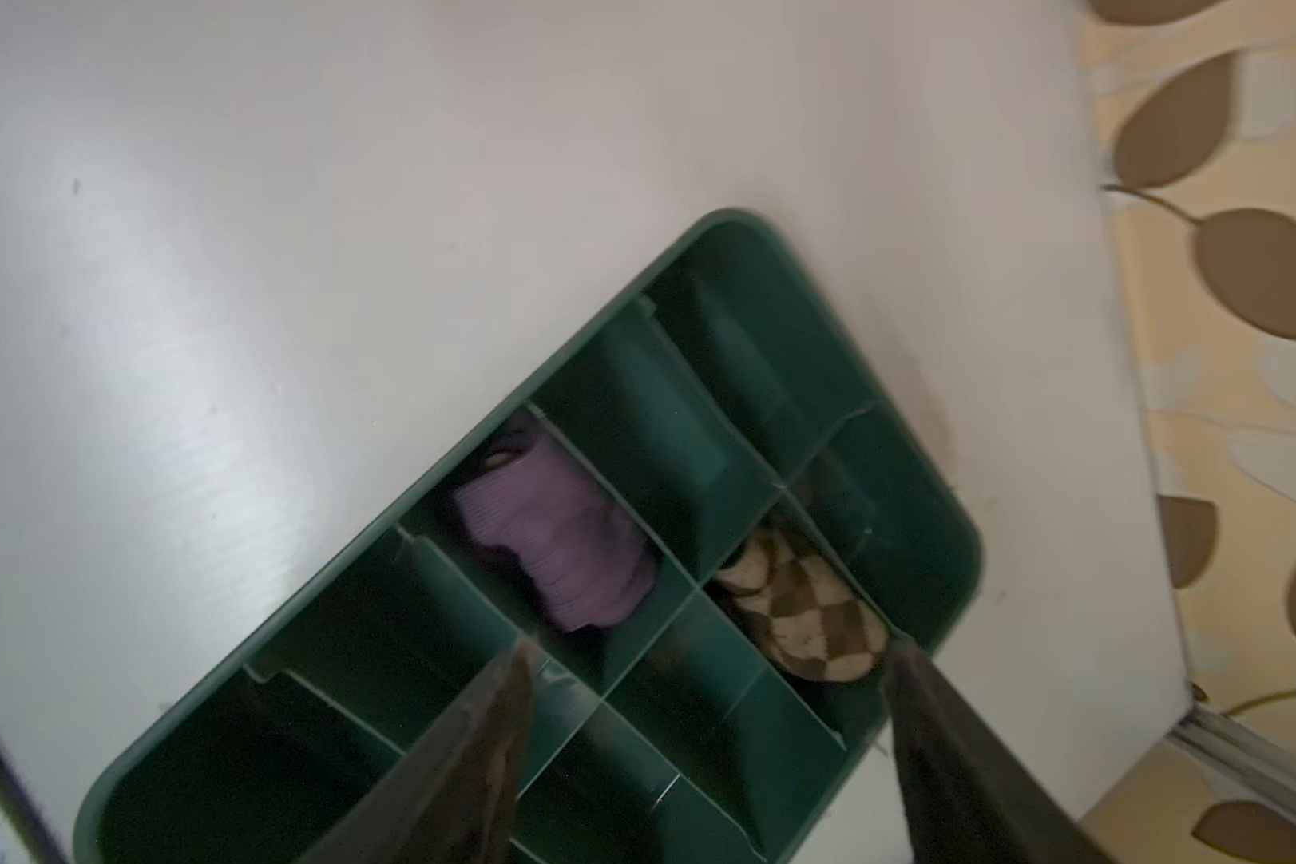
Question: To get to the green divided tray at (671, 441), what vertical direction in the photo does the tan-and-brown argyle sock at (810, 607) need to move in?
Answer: up

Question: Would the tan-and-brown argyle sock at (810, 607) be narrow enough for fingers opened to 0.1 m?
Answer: Yes.

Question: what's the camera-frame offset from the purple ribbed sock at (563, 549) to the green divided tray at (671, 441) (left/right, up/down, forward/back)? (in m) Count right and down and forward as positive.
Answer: (0.042, -0.035, 0.077)

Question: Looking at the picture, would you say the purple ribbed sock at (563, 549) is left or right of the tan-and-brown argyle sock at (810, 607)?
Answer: left

